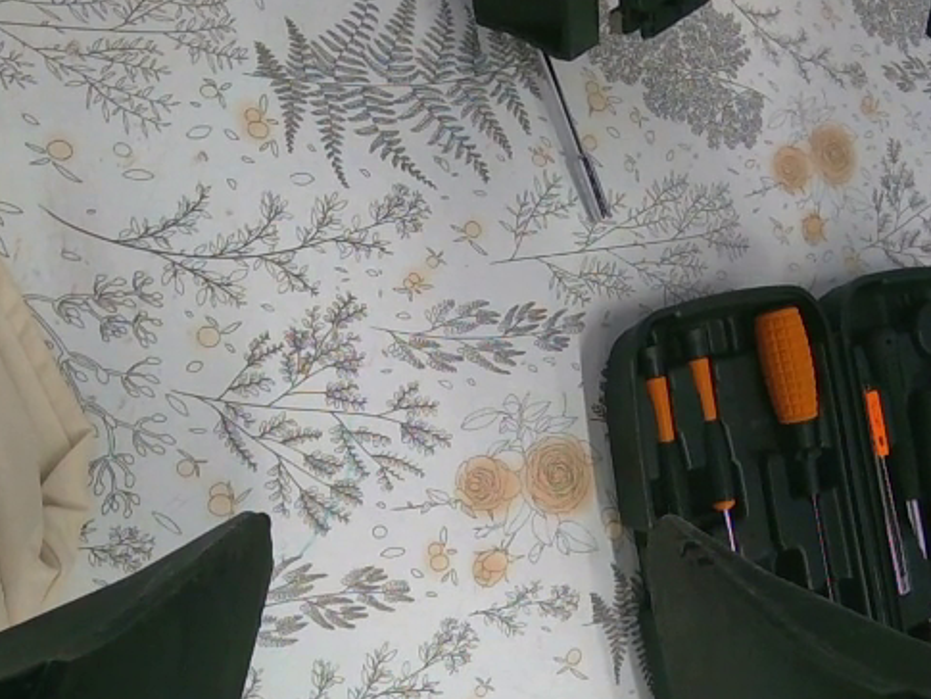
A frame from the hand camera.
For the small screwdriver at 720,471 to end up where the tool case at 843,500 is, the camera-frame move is 8.1 cm right, 1.8 cm down and 3.6 cm forward.
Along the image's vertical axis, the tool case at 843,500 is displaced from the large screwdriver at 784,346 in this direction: down.
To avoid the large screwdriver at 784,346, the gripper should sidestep left.
